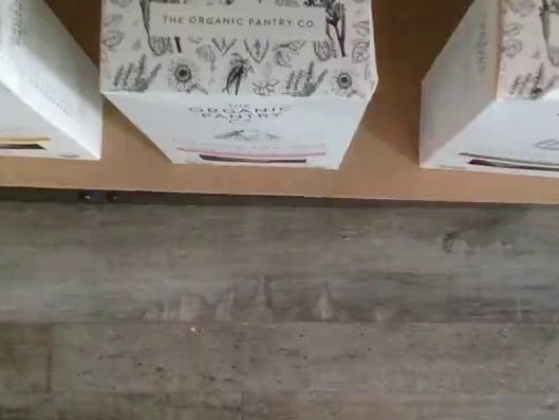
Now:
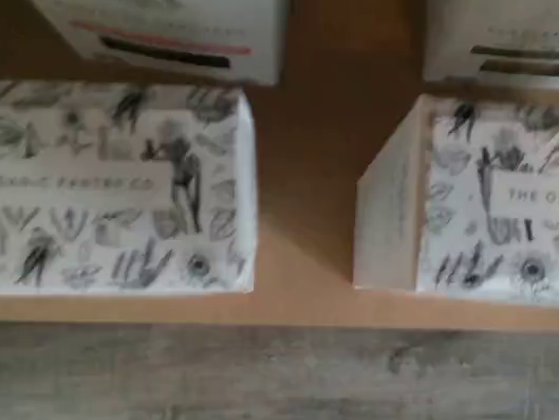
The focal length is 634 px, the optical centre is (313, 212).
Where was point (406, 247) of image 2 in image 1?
[485, 77]
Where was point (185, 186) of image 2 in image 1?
[334, 25]
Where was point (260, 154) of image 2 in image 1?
hidden
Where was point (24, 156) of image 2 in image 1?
[225, 3]
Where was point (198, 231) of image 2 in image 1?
[343, 56]
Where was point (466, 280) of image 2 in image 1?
[532, 92]
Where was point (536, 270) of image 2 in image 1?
out of view
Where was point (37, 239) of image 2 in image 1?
[235, 61]
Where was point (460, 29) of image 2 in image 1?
out of view
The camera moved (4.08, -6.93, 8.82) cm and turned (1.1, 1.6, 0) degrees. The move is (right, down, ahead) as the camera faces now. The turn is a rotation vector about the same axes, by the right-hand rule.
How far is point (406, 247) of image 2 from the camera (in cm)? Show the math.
Same point in image 1: (485, 77)
Lens distortion: small
With the camera's turn undone = (485, 77) rotated by (-1.1, -1.6, 0) degrees = (466, 91)
Shift in y = 91 − 247 = -156 px
Pixels from centre = 91 − 212 = -121 px
Depth = (focal length × move down − pixels from centre × move ahead) / shift = (634 × (-6.93) − (-121) × 8.82) / (-156) = (-4393.62 − (-1067.22)) / (-156) = -3326.4 / (-156) = 21.3 cm
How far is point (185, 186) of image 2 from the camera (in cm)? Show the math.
Same point in image 1: (334, 25)
Lens distortion: small
With the camera's turn undone = (334, 25) rotated by (-1.1, -1.6, 0) degrees = (316, 38)
Shift in y = 38 − 186 = -148 px
Pixels from centre = 38 − 212 = -174 px
Depth = (focal length × move down − pixels from centre × move ahead) / shift = (634 × (-6.93) − (-174) × 8.82) / (-148) = (-4393.62 − (-1534.68)) / (-148) = -2858.94 / (-148) = 19.3 cm
